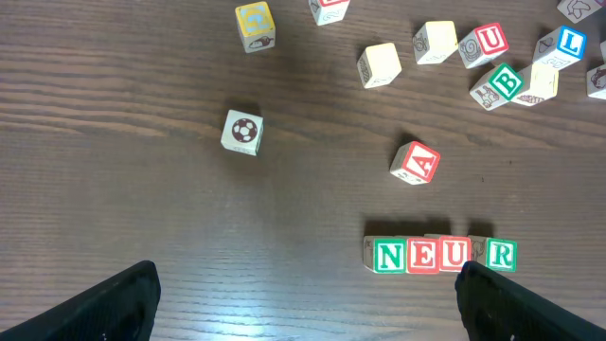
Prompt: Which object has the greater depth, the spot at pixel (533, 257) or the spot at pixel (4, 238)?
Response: The spot at pixel (533, 257) is the more distant one.

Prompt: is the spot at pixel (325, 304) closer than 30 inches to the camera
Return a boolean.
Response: True

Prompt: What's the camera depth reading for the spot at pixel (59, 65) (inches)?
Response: 11 inches or so.

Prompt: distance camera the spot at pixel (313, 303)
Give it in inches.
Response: Somewhere near 11 inches.

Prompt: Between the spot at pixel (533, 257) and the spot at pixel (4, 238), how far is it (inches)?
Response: Just about 19 inches.

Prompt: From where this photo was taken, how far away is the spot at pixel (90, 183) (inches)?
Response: Roughly 11 inches.

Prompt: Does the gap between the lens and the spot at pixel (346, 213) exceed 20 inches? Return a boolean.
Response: False

